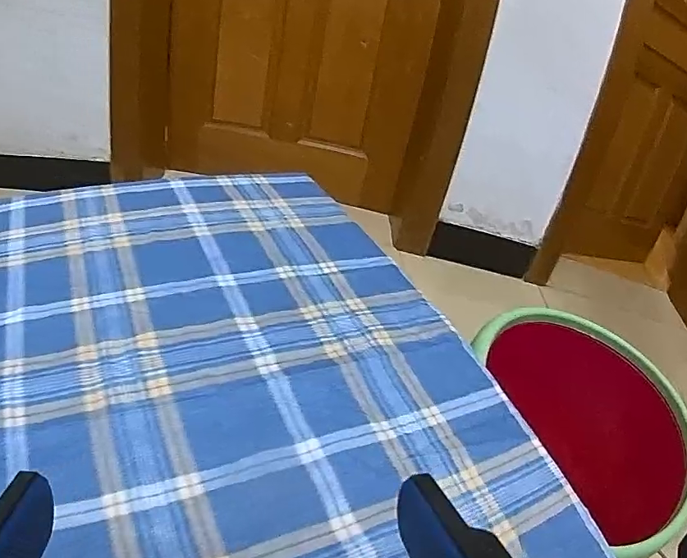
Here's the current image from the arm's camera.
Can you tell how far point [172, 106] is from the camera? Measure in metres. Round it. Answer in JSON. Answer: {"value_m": 1.5}
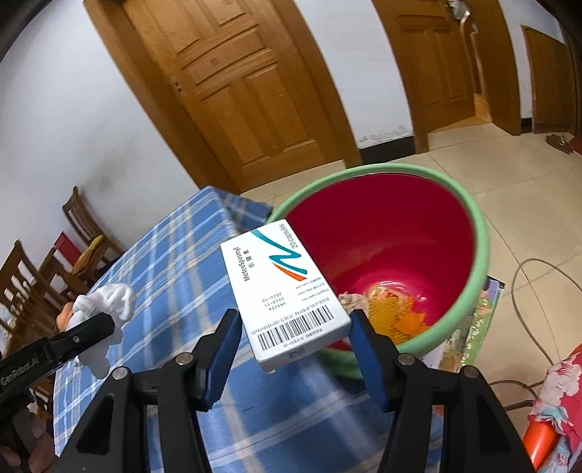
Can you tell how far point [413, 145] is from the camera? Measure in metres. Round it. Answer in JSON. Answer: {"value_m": 1.2}
